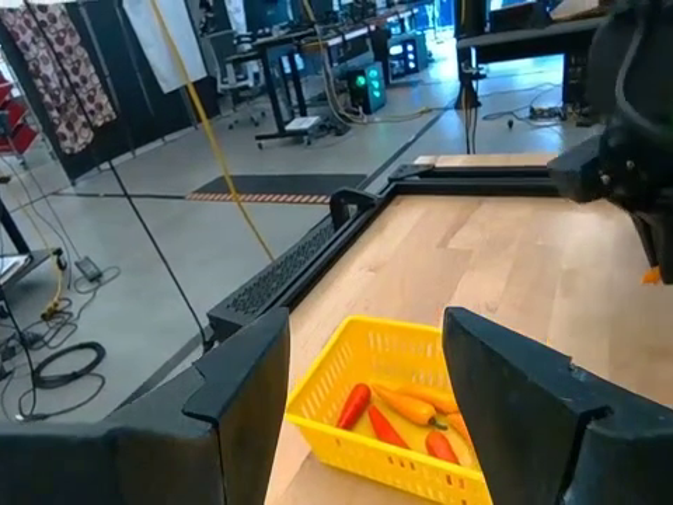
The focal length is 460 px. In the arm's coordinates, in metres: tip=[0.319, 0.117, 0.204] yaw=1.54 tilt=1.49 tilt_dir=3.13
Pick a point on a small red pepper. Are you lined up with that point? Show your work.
Small red pepper: at (358, 399)
Going straight down, the gripper lands: below the picture
Gap right in the picture ~ -0.023 m
Gap up in the picture ~ 0.179 m
Picture right, in the arm's axes = (cos(yaw), sin(yaw)) = (cos(1.54), sin(1.54)) = (0.031, 1.000)
Picture up, in the arm's axes = (-sin(yaw), cos(yaw)) = (-1.000, 0.031)
Move = gap right * picture right + gap up * picture up = -0.023 * (0.031, 1.000) + 0.179 * (-1.000, 0.031) = (-0.180, -0.017) m
Target = tip + move = (0.319, 0.117) + (-0.180, -0.017) = (0.139, 0.100) m
Length of the move = sqrt((-0.180)**2 + (-0.017)**2) = 0.181 m
Lined up (within 0.02 m)? 0.181 >= 0.02, so no
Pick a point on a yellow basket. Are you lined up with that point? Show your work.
Yellow basket: at (383, 351)
Going straight down, the gripper lands: below the picture
Gap right in the picture ~ 0.004 m
Gap up in the picture ~ 0.209 m
Picture right, in the arm's axes = (cos(yaw), sin(yaw)) = (cos(1.54), sin(1.54)) = (0.031, 1.000)
Picture up, in the arm's axes = (-sin(yaw), cos(yaw)) = (-1.000, 0.031)
Move = gap right * picture right + gap up * picture up = 0.004 * (0.031, 1.000) + 0.209 * (-1.000, 0.031) = (-0.209, 0.010) m
Target = tip + move = (0.319, 0.117) + (-0.209, 0.010) = (0.110, 0.127) m
Length of the move = sqrt((-0.209)**2 + 0.010**2) = 0.209 m
Lined up (within 0.02 m)? 0.209 >= 0.02, so no
